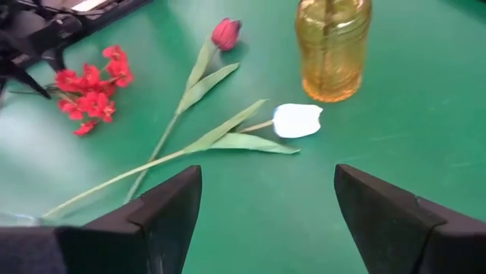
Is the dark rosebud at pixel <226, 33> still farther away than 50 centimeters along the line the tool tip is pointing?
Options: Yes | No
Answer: No
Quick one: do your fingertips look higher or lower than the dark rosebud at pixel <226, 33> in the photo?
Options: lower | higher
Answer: lower
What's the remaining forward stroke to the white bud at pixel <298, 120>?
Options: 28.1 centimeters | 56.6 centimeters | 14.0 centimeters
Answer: 14.0 centimeters
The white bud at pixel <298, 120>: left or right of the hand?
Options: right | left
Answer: right
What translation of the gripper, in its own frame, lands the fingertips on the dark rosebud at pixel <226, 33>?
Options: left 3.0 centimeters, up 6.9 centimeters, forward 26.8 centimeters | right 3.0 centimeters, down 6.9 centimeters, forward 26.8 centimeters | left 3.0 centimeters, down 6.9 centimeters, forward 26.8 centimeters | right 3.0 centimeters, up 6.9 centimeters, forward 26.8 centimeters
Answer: left 3.0 centimeters, up 6.9 centimeters, forward 26.8 centimeters
